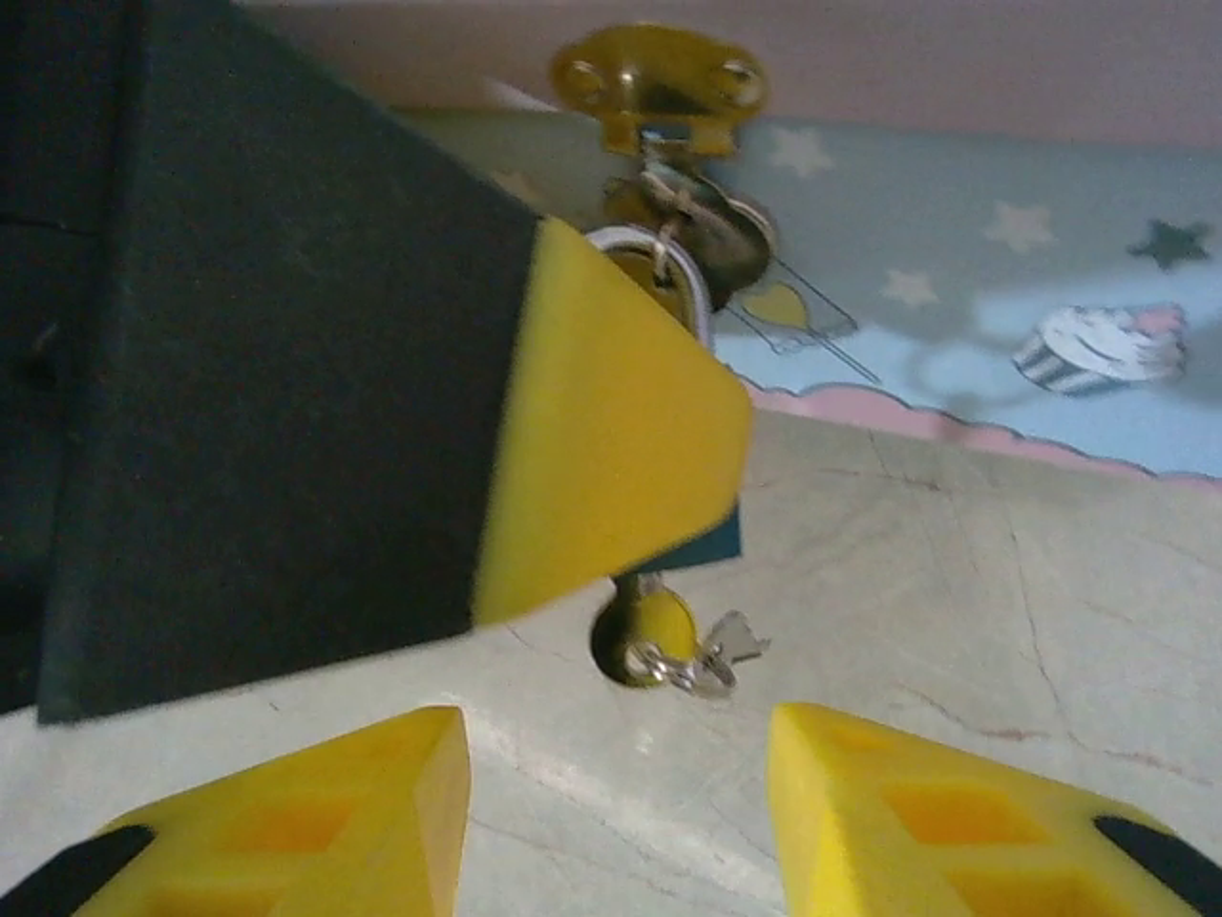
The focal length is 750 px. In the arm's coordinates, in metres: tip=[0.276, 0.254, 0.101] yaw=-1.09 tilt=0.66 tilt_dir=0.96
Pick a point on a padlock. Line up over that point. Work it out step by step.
Padlock: at (711, 543)
Where the gripper would land: (740, 649)
Gap right in the picture ≈ 0.013 m (measured parallel to the ground, though from here the point appears left of the landing spot)
Gap up in the picture ≈ 0.025 m
Picture right, in the arm's axes = (cos(yaw), sin(yaw)) = (cos(-1.09), sin(-1.09)) = (0.462, -0.887)
Picture up, in the arm's axes = (-sin(yaw), cos(yaw)) = (0.887, 0.462)
Move = gap right · picture right + gap up · picture up = 0.013 · (0.462, -0.887) + 0.025 · (0.887, 0.462) = (0.028, 0.000) m
Goal = tip + move = (0.276, 0.254) + (0.028, 0.000) = (0.304, 0.254) m
Distance to move = √(0.028² + 0.000²) = 0.028 m
Lined up already (within 0.02 m)? 0.028 ≥ 0.02, so no
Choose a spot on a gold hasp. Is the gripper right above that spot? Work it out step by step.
Gold hasp: at (659, 81)
Where the gripper would land: (740, 649)
Gap right in the picture ≈ 0.014 m (measured parallel to the ground, though from here the point appears left of the landing spot)
Gap up in the picture ≈ 0.070 m
Picture right, in the arm's axes = (cos(yaw), sin(yaw)) = (cos(-1.09), sin(-1.09)) = (0.462, -0.887)
Picture up, in the arm's axes = (-sin(yaw), cos(yaw)) = (0.887, 0.462)
Move = gap right · picture right + gap up · picture up = 0.014 · (0.462, -0.887) + 0.070 · (0.887, 0.462) = (0.069, 0.020) m
Goal = tip + move = (0.276, 0.254) + (0.069, 0.020) = (0.345, 0.274) m
Distance to move = √(0.069² + 0.020²) = 0.072 m
Lined up (within 0.02 m)? 0.072 ≥ 0.02, so no
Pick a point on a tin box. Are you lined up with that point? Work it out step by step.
Tin box: at (993, 249)
Where the gripper would land: (740, 649)
Gap right in the picture ≈ 0.047 m
Gap up in the picture ≈ 0.057 m
Picture right, in the arm's axes = (cos(yaw), sin(yaw)) = (cos(-1.09), sin(-1.09)) = (0.462, -0.887)
Picture up, in the arm's axes = (-sin(yaw), cos(yaw)) = (0.887, 0.462)
Move = gap right · picture right + gap up · picture up = 0.047 · (0.462, -0.887) + 0.057 · (0.887, 0.462) = (0.072, -0.015) m
Goal = tip + move = (0.276, 0.254) + (0.072, -0.015) = (0.348, 0.239) m
Distance to move = √(0.072² + (-0.015)²) = 0.074 m
Lined up (within 0.02 m)? 0.074 ≥ 0.02, so no
